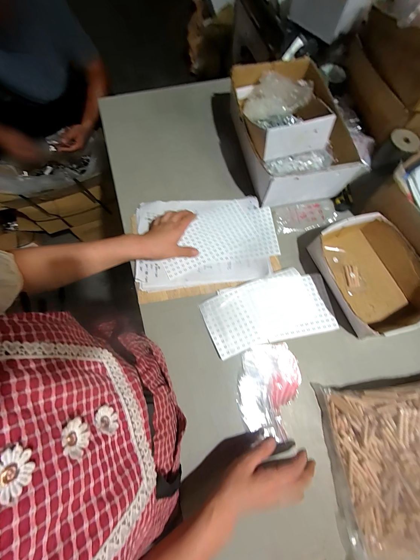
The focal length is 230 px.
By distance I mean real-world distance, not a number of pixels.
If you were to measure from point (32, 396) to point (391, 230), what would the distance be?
0.661 m

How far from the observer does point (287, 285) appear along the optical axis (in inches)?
19.57

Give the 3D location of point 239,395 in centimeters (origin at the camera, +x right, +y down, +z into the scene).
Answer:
(5.6, 22.3, 44.0)

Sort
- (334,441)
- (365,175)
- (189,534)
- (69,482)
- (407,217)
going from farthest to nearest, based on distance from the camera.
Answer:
(365,175) → (407,217) → (334,441) → (189,534) → (69,482)

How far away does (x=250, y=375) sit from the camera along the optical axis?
44.3 cm

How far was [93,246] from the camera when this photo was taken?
0.400m

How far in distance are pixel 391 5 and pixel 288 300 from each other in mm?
728

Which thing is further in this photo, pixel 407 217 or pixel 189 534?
pixel 407 217

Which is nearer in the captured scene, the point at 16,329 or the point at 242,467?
the point at 16,329

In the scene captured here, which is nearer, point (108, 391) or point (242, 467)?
point (108, 391)

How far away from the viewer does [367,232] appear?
1.751 feet

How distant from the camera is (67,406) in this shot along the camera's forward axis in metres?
0.196

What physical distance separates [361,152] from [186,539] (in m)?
0.870

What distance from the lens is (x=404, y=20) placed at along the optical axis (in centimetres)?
46.8

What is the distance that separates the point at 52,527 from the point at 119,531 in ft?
0.180

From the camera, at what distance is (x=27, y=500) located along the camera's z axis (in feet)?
0.480

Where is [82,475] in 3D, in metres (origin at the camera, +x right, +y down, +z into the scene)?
(-0.099, 0.153, 0.177)

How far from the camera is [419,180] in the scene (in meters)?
0.444

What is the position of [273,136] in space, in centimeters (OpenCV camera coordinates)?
(13.2, -30.0, 47.5)

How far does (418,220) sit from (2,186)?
57.91 inches

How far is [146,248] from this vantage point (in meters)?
0.427

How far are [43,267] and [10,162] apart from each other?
1196mm

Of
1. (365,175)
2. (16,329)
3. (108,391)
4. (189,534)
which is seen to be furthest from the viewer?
(365,175)
